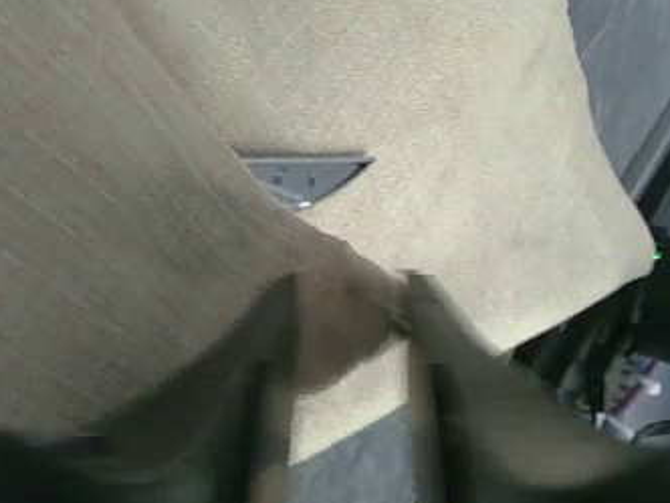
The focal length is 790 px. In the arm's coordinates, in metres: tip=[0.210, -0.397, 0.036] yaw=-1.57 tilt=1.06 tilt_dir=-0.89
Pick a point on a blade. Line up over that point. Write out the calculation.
Blade: pixel (299, 182)
Going straight down, the gripper lands at: (306, 283)
Error right in the image ≈ 0.017 m
Error up in the image ≈ 0.014 m
Image right, in the arm's axes = (cos(yaw), sin(yaw)) = (cos(-1.57), sin(-1.57)) = (0.001, -1.000)
Image up, in the arm's axes = (-sin(yaw), cos(yaw)) = (1.000, 0.001)
Move = error right × image right + error up × image up = 0.017 × (0.001, -1.000) + 0.014 × (1.000, 0.001) = (0.014, -0.017) m
Target = tip + move = (0.210, -0.397) + (0.014, -0.017) = (0.224, -0.414) m
Distance to move = √(0.014² + (-0.017)²) = 0.022 m
Lined up before moving (within 0.02 m)? 0.022 ≥ 0.02, so no
